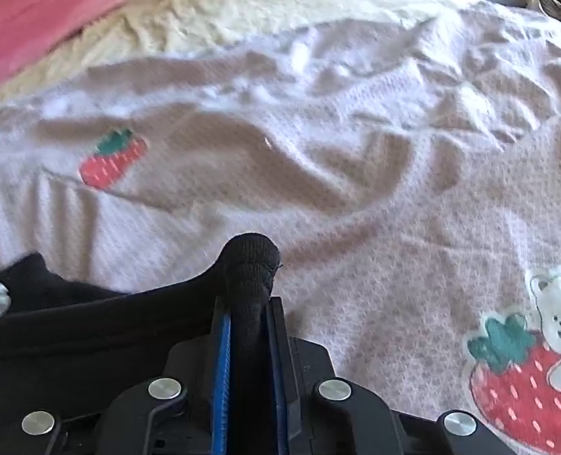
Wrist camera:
Between point (x=534, y=337) and point (x=497, y=11), the lens is nearest to point (x=534, y=337).
Seen from the camera, point (x=258, y=56) lies at a depth of 0.362m.
Relative to the camera, point (x=547, y=84) is deeper than point (x=475, y=338) by 0.123m.
In the real scene, point (x=258, y=56) and point (x=387, y=171) are separated by 0.207m, point to point.
Along the camera's viewing axis, point (x=321, y=195) is 0.224m out.
Relative to the camera, point (x=387, y=171) sits at a depth of 0.222m.
